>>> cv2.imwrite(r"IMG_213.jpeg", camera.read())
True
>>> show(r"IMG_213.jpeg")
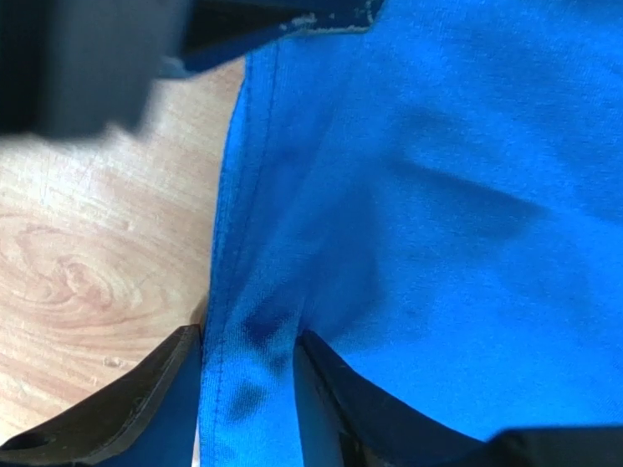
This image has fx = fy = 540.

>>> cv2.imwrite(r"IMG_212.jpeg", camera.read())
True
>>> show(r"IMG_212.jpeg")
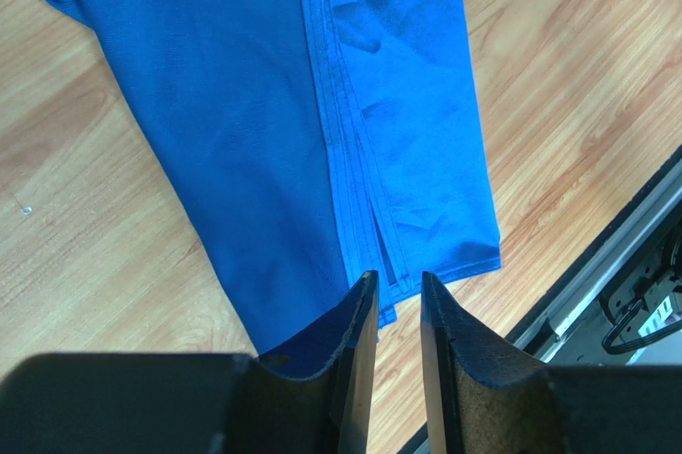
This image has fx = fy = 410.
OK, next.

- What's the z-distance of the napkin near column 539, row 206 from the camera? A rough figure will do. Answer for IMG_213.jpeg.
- 13 cm
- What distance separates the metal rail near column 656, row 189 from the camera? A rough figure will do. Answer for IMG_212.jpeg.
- 34 cm
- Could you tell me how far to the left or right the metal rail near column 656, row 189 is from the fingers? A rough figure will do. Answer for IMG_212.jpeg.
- 21 cm to the right
